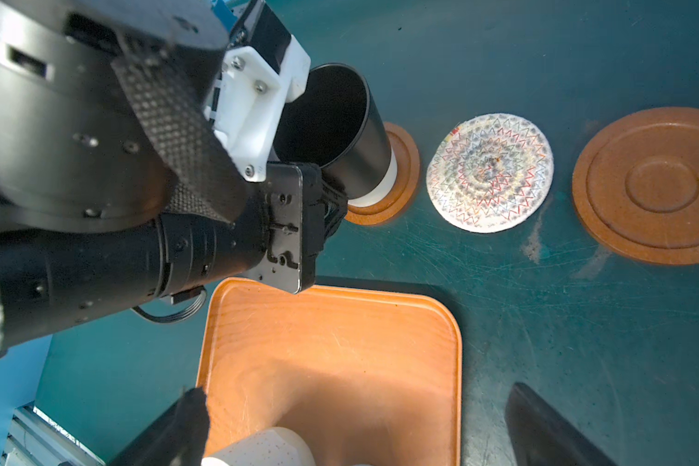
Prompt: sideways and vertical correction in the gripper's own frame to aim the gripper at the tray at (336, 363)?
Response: It's 1.1 cm to the left and 17.1 cm down.

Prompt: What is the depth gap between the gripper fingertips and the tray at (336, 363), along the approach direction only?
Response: Close to 16.2 cm.

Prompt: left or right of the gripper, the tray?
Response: The answer is left.

